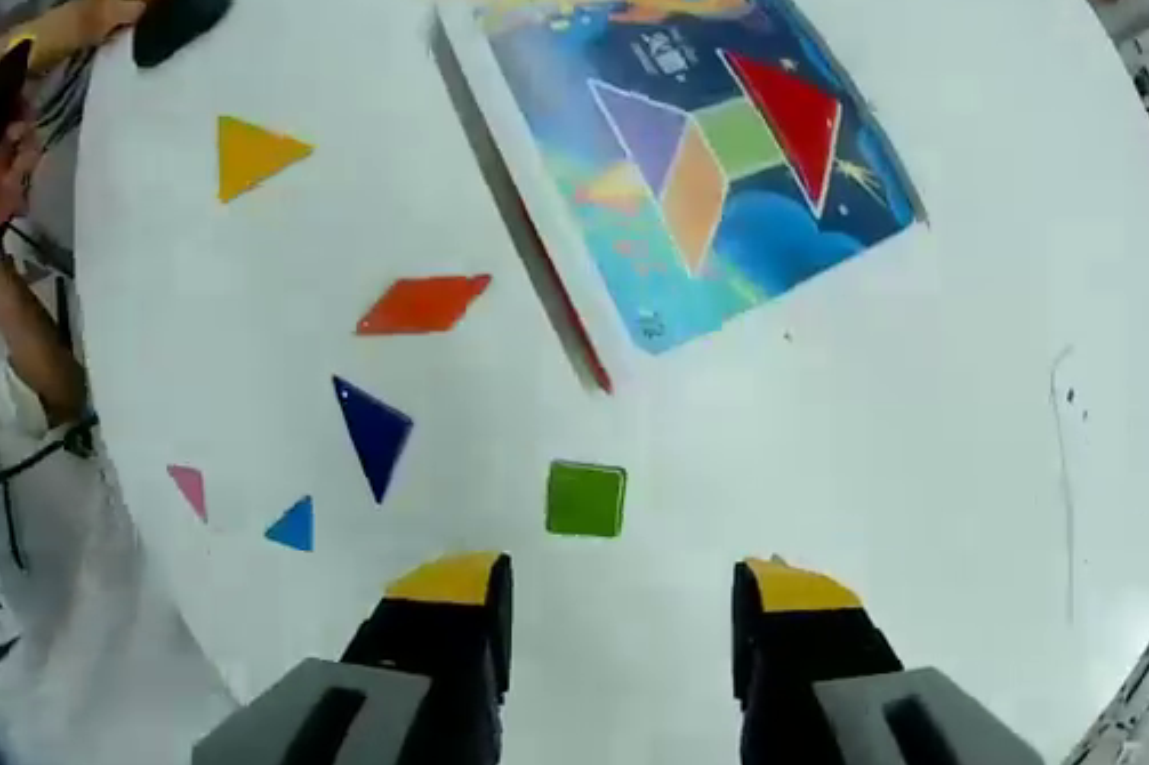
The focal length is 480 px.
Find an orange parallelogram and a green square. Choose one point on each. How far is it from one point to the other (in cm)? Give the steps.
Orange parallelogram: pixel (426, 304), depth ~ 18.9 cm
Green square: pixel (585, 498), depth ~ 19.3 cm
Gap across the image ~ 10.5 cm
Depth gap = 19.3 - 18.9 = 0.4 cm
Straight-line distance = sqrt(gap across the image**2 + depth gap**2) = sqrt(10.5**2 + 0.4**2) = 10.5 cm
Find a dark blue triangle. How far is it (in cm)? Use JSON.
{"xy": [371, 435], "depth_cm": 18.3}
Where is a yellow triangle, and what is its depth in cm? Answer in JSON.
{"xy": [254, 154], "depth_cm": 18.1}
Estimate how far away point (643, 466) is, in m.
0.197
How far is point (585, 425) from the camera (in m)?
0.195
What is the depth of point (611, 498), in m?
0.195
